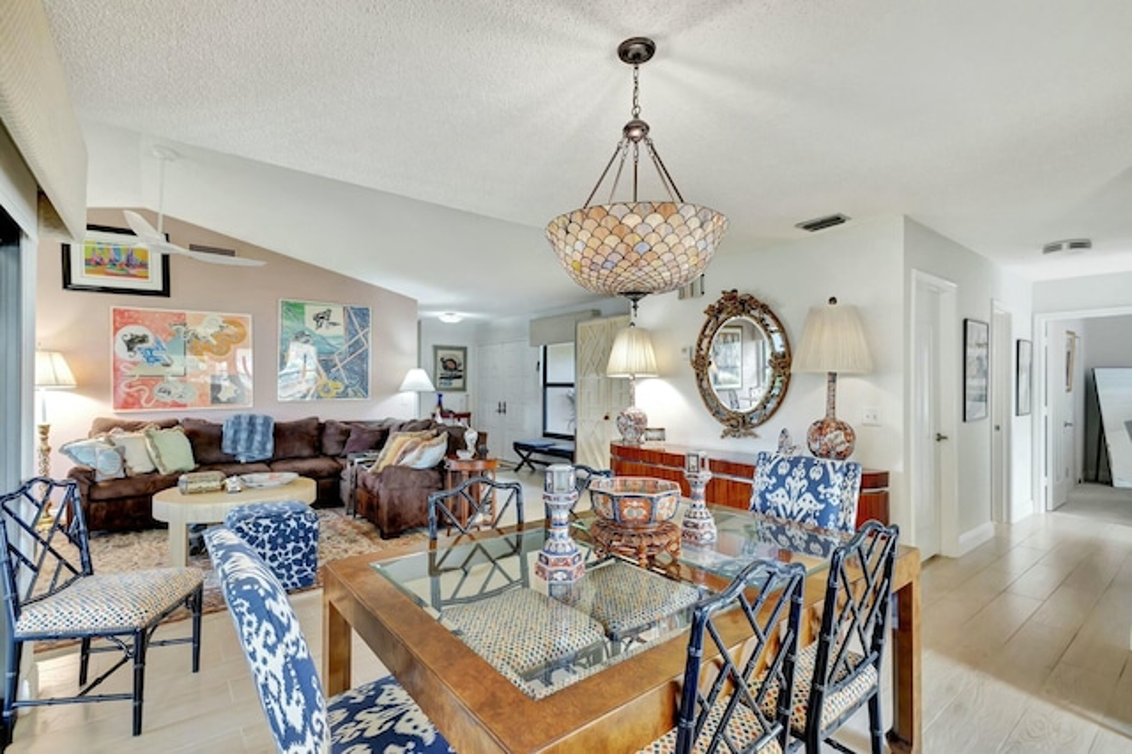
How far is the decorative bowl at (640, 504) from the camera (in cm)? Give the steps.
Edges: (590, 498), (680, 501)
Physical size ≈ 29.6 cm
Size in the image = √((680 − 590)² + (501 − 498)²) = 90 px
Focal length ≈ 550 px
Distance = focal length × physical size ÷ size in the image = 550 × 29.6 ÷ 90 = 180.9 cm
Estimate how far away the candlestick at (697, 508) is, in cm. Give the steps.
Edges: (693, 472), (701, 546)
Physical size ≈ 26.2 cm
Size in the image = √((701 − 693)² + (546 − 472)²) = 74 px
Distance = focal length × physical size ÷ size in the image = 550 × 26.2 ÷ 74 = 194.7 cm
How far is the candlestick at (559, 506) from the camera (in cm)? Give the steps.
Edges: (551, 465), (562, 585)
Physical size ≈ 35.0 cm
Size in the image = √((562 − 551)² + (585 − 465)²) = 121 px
Distance = focal length × physical size ÷ size in the image = 550 × 35.0 ÷ 121 = 159.1 cm
